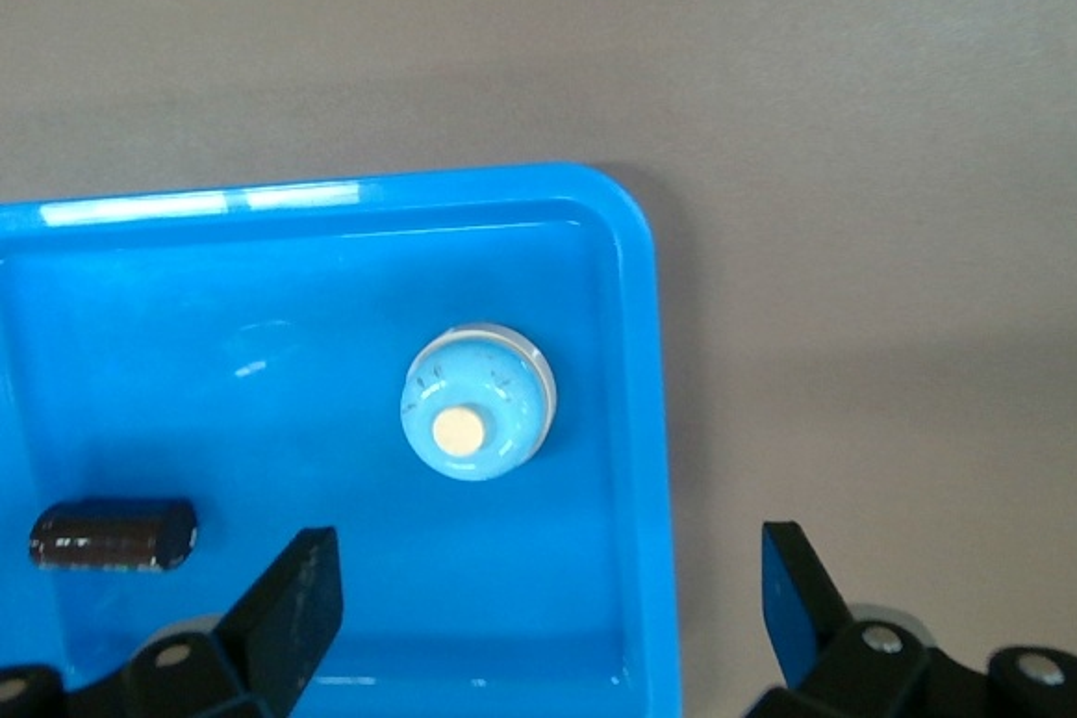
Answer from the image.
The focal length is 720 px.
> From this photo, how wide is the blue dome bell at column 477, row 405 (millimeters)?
62
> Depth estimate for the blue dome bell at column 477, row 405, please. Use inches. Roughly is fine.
11
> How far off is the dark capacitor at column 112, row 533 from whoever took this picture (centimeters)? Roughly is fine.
32
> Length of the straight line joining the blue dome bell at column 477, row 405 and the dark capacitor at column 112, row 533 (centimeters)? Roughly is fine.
19
